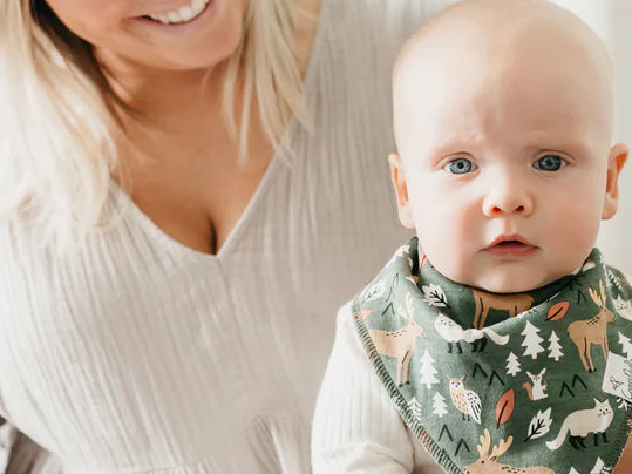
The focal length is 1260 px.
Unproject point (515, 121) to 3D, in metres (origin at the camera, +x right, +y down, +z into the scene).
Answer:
(0.14, -0.08, 0.85)

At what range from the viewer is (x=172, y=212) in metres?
1.17

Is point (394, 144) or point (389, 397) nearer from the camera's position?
point (389, 397)

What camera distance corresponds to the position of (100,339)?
1146 mm

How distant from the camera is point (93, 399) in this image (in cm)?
116

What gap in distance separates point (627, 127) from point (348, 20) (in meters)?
0.31

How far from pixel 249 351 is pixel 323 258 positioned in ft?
0.35

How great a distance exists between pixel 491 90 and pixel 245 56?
36cm

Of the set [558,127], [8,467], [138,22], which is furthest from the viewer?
[8,467]

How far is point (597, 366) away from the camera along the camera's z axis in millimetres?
882

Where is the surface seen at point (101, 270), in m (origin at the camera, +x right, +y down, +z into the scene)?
(-0.19, 0.03, 1.14)

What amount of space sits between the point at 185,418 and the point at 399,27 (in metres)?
0.42

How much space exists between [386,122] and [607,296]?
0.34 metres

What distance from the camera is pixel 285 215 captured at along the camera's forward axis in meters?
1.15

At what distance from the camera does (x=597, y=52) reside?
90 centimetres

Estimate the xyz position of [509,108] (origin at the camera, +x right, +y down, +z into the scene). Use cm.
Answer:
(13, -9, 85)

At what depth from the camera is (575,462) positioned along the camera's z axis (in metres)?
0.86

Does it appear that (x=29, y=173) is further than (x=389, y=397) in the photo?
Yes

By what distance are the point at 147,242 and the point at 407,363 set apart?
0.33 meters

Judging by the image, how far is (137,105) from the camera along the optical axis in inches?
47.9

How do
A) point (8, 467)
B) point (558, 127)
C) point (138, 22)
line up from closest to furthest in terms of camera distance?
point (558, 127) < point (138, 22) < point (8, 467)

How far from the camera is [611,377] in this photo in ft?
2.91

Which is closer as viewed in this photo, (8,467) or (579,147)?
(579,147)
